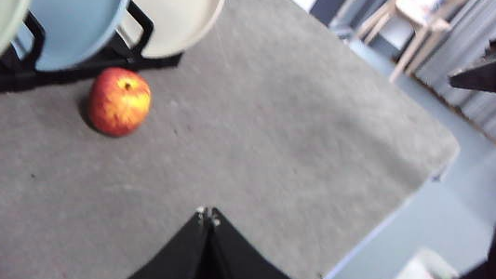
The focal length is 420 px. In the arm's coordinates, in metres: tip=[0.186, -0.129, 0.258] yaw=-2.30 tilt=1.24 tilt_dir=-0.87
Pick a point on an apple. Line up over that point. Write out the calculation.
Apple: pixel (119, 104)
Where the gripper would land: below the picture
Error right in the picture ≈ -0.026 m
Error up in the picture ≈ 0.289 m
Picture right, in the arm's axes = (cos(yaw), sin(yaw)) = (cos(-2.30), sin(-2.30)) = (-0.666, -0.746)
Picture up, in the arm's axes = (-sin(yaw), cos(yaw)) = (0.746, -0.666)
Move = error right * picture right + error up * picture up = -0.026 * (-0.666, -0.746) + 0.289 * (0.746, -0.666) = (0.233, -0.173) m
New position = tip + move = (0.186, -0.129) + (0.233, -0.173) = (0.419, -0.302) m
Distance to move = sqrt(0.233^2 + (-0.173)^2) = 0.290 m
Lined up already (within 0.02 m)? 0.290 >= 0.02, so no
